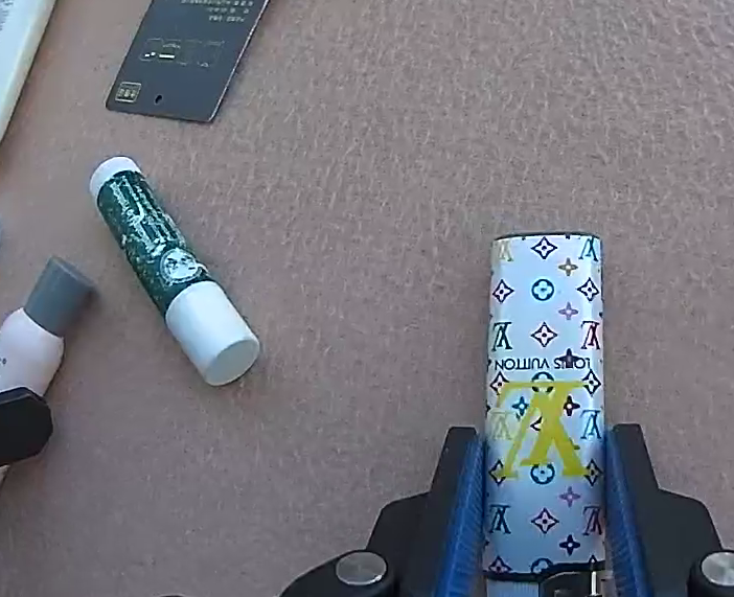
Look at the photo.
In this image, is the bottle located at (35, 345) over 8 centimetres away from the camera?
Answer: Yes
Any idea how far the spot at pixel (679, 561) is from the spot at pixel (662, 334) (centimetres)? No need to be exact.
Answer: Around 6 centimetres
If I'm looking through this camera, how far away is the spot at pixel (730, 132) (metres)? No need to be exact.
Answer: Around 0.13 metres
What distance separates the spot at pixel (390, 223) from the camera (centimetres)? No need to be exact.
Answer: Around 15 centimetres
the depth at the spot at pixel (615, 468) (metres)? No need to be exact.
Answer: Around 0.10 metres
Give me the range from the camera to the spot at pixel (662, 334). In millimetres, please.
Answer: Around 121 millimetres
